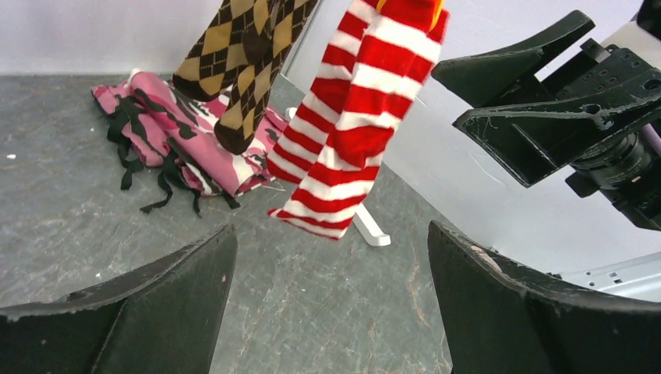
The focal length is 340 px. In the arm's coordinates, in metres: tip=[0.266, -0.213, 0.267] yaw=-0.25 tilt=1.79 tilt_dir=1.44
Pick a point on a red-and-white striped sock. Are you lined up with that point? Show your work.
Red-and-white striped sock: pixel (336, 185)
Going straight down, the gripper lands: below the image
Gap right in the image ≈ 0.028 m
Gap up in the image ≈ 0.110 m
Image right, in the arm's axes = (cos(yaw), sin(yaw)) = (cos(-0.25), sin(-0.25)) = (0.969, -0.247)
Image up, in the arm's axes = (-sin(yaw), cos(yaw)) = (0.247, 0.969)
Move = gap right × image right + gap up × image up = 0.028 × (0.969, -0.247) + 0.110 × (0.247, 0.969) = (0.054, 0.100) m
Target = tip + move = (0.266, -0.213) + (0.054, 0.100) = (0.320, -0.113) m
Distance to move = √(0.054² + 0.100²) = 0.114 m
Lined up (within 0.02 m)? 0.114 ≥ 0.02, so no
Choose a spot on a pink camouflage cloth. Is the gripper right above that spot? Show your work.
Pink camouflage cloth: pixel (161, 122)
Going straight down, the gripper lands: below the image
Gap right in the image ≈ -0.168 m
Gap up in the image ≈ 0.325 m
Image right, in the arm's axes = (cos(yaw), sin(yaw)) = (cos(-0.25), sin(-0.25)) = (0.969, -0.247)
Image up, in the arm's axes = (-sin(yaw), cos(yaw)) = (0.247, 0.969)
Move = gap right × image right + gap up × image up = -0.168 × (0.969, -0.247) + 0.325 × (0.247, 0.969) = (-0.083, 0.356) m
Target = tip + move = (0.266, -0.213) + (-0.083, 0.356) = (0.183, 0.143) m
Distance to move = √((-0.083)² + 0.356²) = 0.366 m
Lined up (within 0.02 m)? 0.366 ≥ 0.02, so no
